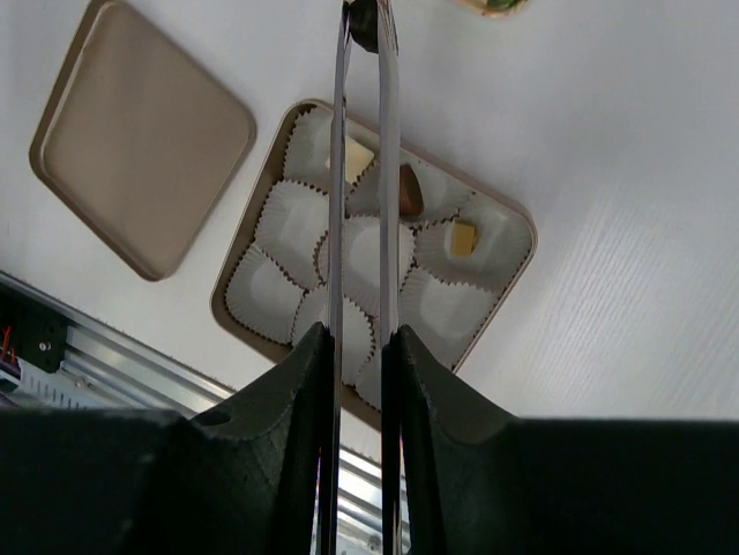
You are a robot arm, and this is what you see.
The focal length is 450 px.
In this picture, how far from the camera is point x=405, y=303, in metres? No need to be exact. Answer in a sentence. Measured from the camera, point x=405, y=303 is 0.33 m away.
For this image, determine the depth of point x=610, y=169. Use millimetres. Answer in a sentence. The camera is separated from point x=610, y=169 by 297 mm.
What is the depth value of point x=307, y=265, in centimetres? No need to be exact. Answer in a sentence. The camera is separated from point x=307, y=265 by 36 cm.
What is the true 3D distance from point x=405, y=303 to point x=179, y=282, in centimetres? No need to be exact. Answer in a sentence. The segment joining point x=405, y=303 and point x=179, y=282 has a length of 22 cm.
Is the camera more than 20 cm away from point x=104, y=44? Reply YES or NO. YES
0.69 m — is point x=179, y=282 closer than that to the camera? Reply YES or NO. YES
